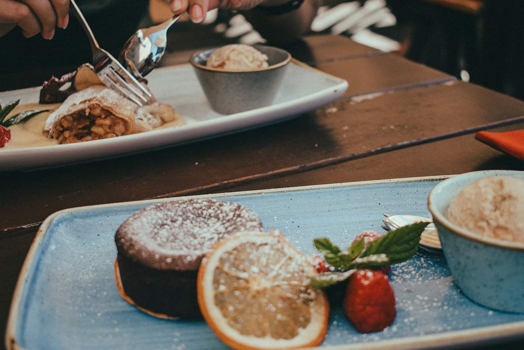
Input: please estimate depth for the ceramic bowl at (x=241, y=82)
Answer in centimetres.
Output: approx. 51.4 cm
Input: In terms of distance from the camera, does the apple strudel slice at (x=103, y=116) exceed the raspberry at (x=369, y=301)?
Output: yes
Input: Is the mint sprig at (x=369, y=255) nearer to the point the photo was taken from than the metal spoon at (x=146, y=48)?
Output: yes
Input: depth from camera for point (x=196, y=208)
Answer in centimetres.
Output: approx. 36.2 cm
